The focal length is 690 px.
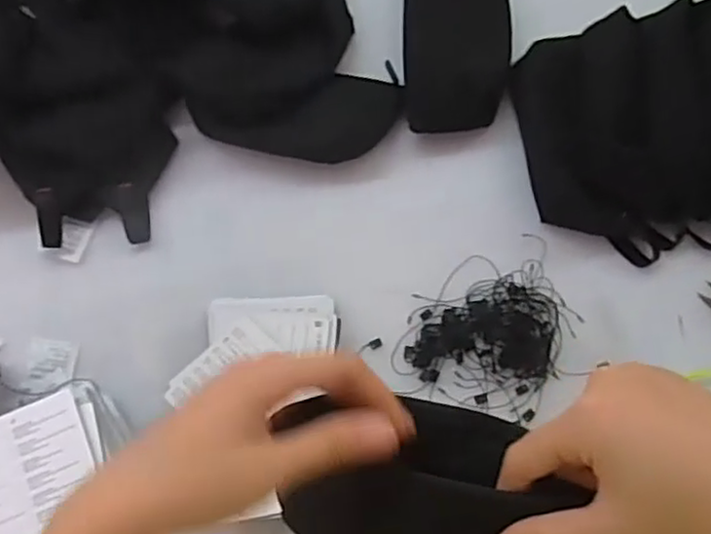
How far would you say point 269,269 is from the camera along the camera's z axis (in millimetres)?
614

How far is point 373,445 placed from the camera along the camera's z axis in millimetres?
289

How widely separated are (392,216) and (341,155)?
0.074m

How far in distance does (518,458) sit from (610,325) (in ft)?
1.067

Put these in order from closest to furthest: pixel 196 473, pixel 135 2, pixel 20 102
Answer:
pixel 196 473
pixel 20 102
pixel 135 2

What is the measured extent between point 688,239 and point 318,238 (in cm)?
32.1

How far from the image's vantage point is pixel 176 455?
0.920 ft

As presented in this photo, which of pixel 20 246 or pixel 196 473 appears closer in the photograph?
pixel 196 473

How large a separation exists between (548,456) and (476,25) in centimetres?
46.5

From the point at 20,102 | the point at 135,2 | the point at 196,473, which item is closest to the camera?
the point at 196,473

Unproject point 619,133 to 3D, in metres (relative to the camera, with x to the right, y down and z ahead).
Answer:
(0.222, -0.111, 0.578)

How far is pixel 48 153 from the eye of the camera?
576 millimetres

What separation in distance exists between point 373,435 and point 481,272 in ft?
1.067

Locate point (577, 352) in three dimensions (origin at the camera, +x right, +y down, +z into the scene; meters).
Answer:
(0.186, 0.072, 0.574)

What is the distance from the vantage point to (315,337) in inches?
21.87

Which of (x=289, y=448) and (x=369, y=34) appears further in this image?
(x=369, y=34)

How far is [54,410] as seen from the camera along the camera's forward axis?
1.532ft

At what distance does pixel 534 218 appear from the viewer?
0.604 metres

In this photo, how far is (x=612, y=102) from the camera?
58.4cm

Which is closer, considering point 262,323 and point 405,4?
point 262,323

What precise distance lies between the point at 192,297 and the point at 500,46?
1.181 ft

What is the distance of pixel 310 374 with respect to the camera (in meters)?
0.306

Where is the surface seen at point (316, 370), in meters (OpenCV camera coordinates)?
(-0.018, 0.047, 0.307)
